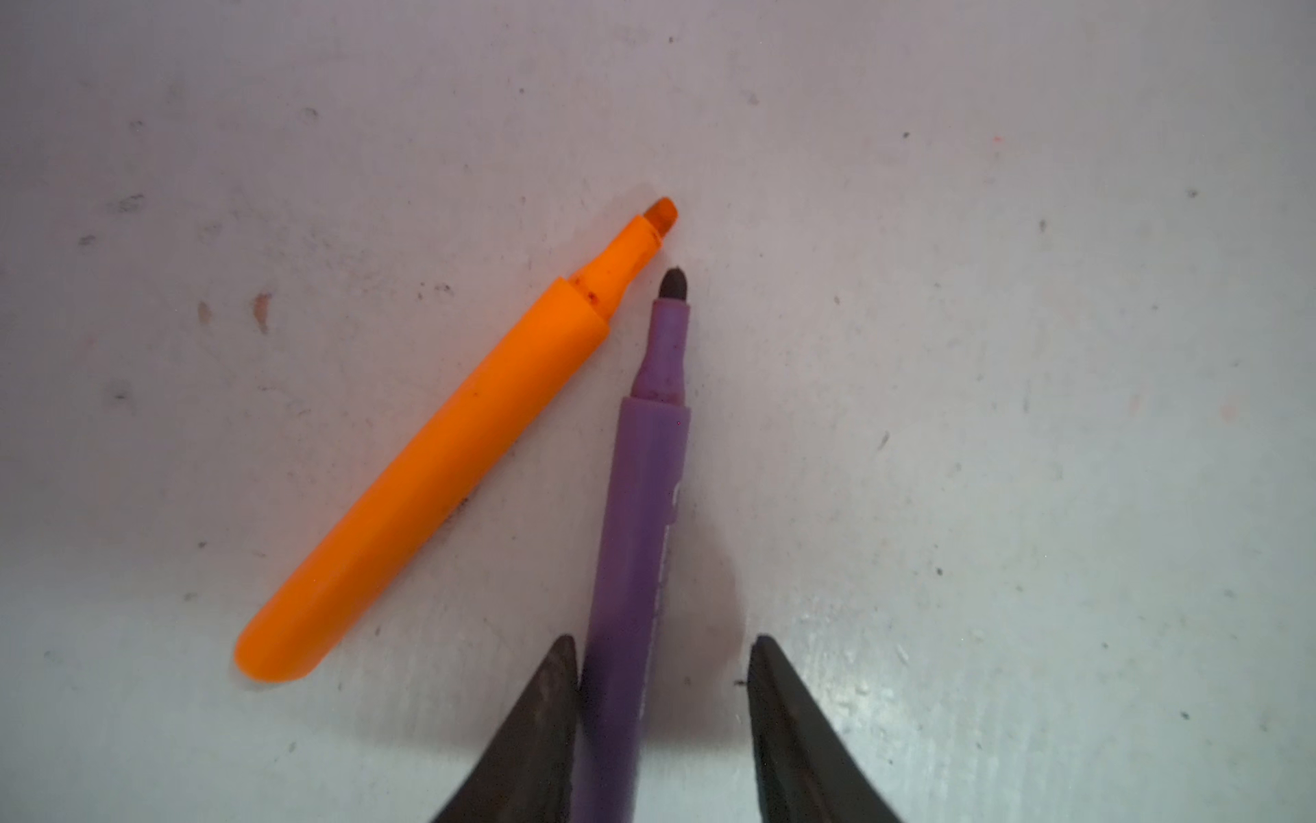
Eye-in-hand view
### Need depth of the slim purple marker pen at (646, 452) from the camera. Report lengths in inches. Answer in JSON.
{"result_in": 3.6}

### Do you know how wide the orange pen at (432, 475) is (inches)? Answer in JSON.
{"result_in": 0.6}

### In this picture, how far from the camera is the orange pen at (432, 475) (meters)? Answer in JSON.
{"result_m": 0.091}

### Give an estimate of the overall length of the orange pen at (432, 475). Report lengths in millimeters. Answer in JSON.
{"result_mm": 119}

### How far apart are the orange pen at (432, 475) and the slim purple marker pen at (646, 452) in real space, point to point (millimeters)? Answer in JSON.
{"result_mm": 43}

